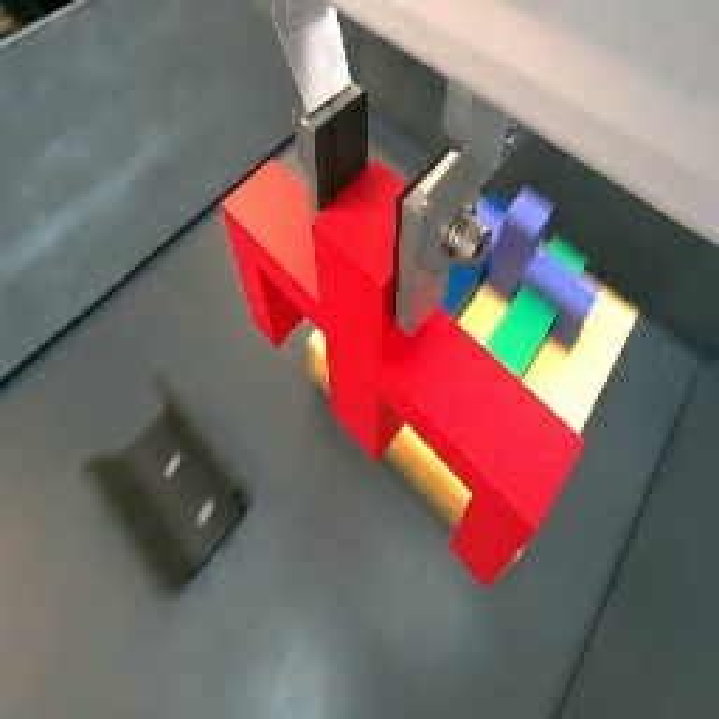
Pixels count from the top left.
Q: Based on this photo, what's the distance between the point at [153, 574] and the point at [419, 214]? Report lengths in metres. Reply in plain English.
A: I'd say 0.335m.
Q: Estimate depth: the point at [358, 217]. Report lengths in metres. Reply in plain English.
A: Maybe 0.141m.
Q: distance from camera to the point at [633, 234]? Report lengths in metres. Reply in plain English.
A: Somewhere near 0.456m.
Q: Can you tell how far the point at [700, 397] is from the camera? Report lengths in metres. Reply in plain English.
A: The point at [700, 397] sits about 0.434m away.
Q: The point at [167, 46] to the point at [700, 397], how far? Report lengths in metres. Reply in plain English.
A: The distance is about 0.661m.
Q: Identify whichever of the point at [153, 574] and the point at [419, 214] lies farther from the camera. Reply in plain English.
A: The point at [153, 574] is further.
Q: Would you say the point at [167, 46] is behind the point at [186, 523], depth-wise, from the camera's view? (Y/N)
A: Y
